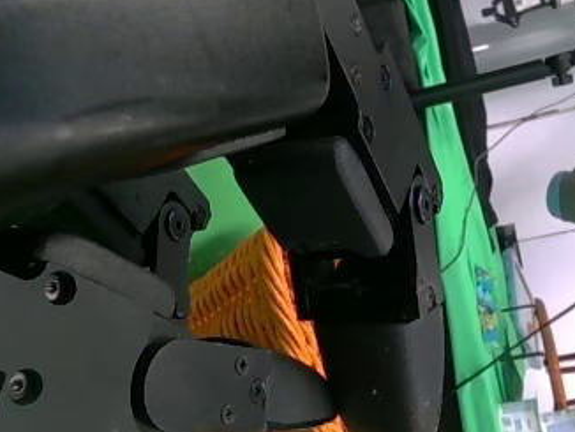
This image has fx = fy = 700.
Operator: In terms of distance to the camera, which is greater: the point at (233, 311) or the point at (556, 198)?
Robot: The point at (556, 198)
Operator: Please determine how far apart the point at (420, 67) and the point at (556, 198) are. In inches, please.
Robot: 30.0 inches
Operator: Need to know the nearer one: the point at (533, 177) or the point at (501, 323).
Robot: The point at (501, 323)
Operator: Give the depth of the point at (475, 147) relative to the camera. In inches, please.
Robot: 46.8 inches
Operator: Not the pixel distance, the real one: how far is the point at (533, 177) from the point at (501, 323) in inches?
Robot: 31.0 inches
